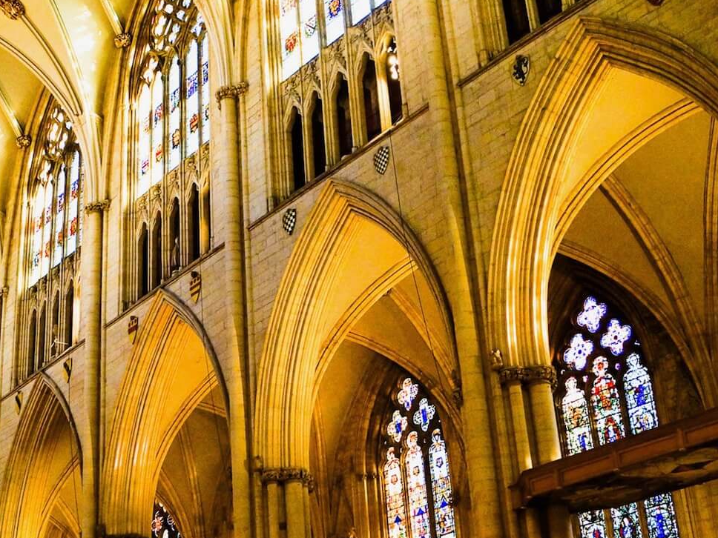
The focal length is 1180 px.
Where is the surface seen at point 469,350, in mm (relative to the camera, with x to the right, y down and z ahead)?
(1147, 838, 12113)

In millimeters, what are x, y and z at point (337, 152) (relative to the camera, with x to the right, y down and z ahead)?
(-283, -1545, 15585)

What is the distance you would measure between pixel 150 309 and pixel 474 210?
7292 millimetres

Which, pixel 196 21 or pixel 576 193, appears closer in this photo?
pixel 576 193

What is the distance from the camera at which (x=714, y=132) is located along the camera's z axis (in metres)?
14.7

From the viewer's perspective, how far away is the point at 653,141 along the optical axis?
15.0 metres

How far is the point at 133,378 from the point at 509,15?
28.1 ft

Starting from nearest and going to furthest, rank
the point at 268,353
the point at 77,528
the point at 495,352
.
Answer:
the point at 495,352
the point at 268,353
the point at 77,528

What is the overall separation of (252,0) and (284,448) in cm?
699

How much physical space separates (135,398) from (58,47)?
6731 millimetres

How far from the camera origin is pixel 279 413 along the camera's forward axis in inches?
600

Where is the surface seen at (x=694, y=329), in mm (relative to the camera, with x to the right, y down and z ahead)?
(4547, 820, 15708)

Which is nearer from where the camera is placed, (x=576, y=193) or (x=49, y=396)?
(x=576, y=193)

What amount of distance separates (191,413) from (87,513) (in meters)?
3.50

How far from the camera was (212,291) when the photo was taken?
671 inches

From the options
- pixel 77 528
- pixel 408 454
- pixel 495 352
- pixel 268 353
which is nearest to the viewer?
pixel 495 352

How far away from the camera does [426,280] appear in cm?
1331

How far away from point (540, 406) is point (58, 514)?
16.6 meters

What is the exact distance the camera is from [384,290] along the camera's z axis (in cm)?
1608

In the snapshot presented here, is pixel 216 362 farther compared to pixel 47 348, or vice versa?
pixel 47 348

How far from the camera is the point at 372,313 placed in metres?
18.5

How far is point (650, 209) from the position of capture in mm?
15800

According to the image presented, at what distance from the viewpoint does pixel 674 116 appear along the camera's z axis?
1278 cm
